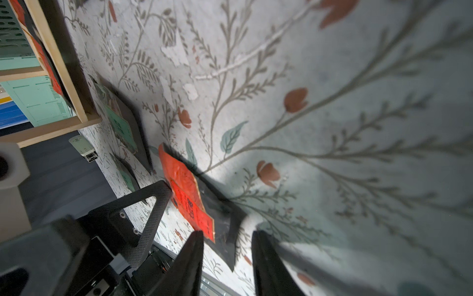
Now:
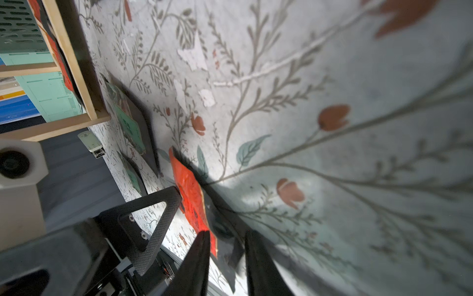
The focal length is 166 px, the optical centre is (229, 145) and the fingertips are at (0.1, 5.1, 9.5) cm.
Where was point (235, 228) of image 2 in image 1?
[228, 211]
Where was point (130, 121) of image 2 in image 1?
[121, 120]
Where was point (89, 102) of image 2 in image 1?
[79, 105]
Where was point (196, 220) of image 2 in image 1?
[191, 210]
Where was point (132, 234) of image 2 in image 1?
[123, 231]
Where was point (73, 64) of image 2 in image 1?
[61, 67]
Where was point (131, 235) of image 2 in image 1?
[122, 232]
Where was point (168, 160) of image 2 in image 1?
[158, 155]
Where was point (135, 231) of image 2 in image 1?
[126, 228]
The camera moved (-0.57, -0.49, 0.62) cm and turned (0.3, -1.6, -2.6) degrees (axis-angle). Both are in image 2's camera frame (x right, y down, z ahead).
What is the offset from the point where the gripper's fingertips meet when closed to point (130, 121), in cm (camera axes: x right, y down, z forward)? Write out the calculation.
In image 1: (121, 120)
Lens distortion: small
Corrected for the turn = (121, 120) rotated by (-0.3, 1.6, 2.6) degrees = (129, 117)
Disparity in y = 117 - 121 = -4 px, too small to triangulate
Depth by eye: about 15.9 cm
Right of the camera: about -9.4 cm
Down from the camera: about -2.1 cm
Offset = (right, down, depth) - fingertips = (-9.4, -2.1, 15.9) - (0.1, 5.1, 9.5) = (-9.5, -7.2, 6.4) cm
Is that point where the fingertips would close? no
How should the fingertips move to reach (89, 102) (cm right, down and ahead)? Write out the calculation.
In image 1: (79, 105)
Lens distortion: small
Corrected for the turn = (79, 105) rotated by (-0.3, 1.6, 2.6) degrees = (89, 100)
Disparity in y = 100 - 102 = -2 px, too small to triangulate
Depth by eye: about 22.4 cm
Right of the camera: about -18.9 cm
Down from the camera: about -5.3 cm
Offset = (right, down, depth) - fingertips = (-18.9, -5.3, 22.4) - (0.1, 5.1, 9.5) = (-19.0, -10.4, 12.9) cm
Is that point where the fingertips would close? no
